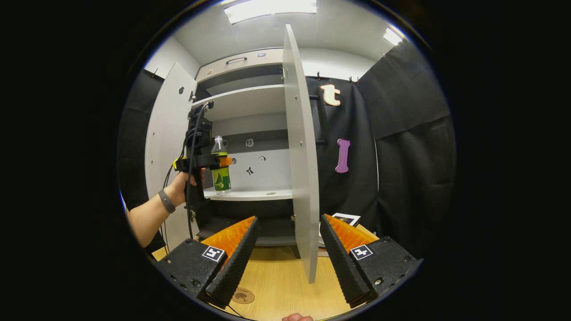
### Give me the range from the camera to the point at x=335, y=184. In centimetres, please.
101.3 cm

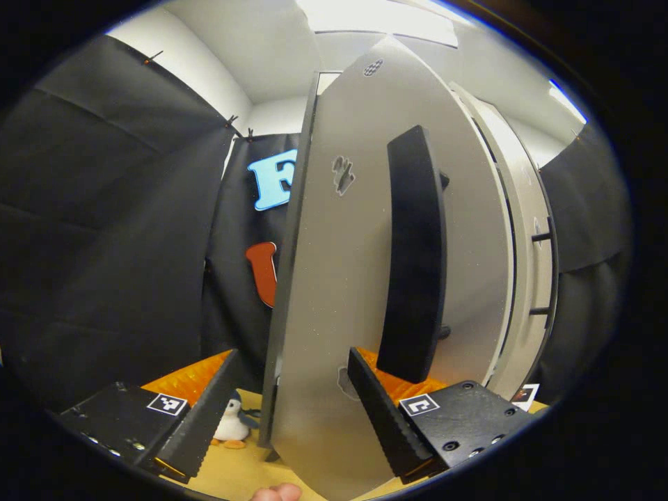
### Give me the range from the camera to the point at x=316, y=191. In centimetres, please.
28.9 cm

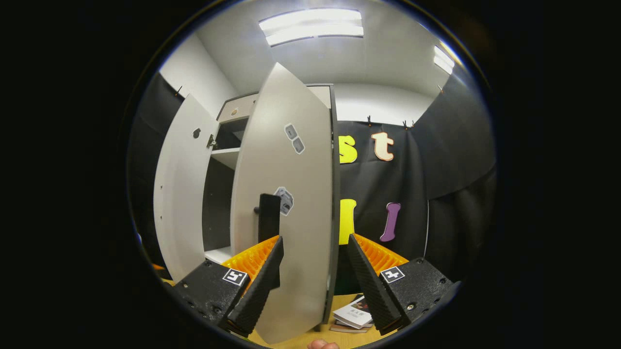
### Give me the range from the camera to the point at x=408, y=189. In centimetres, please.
86.5 cm

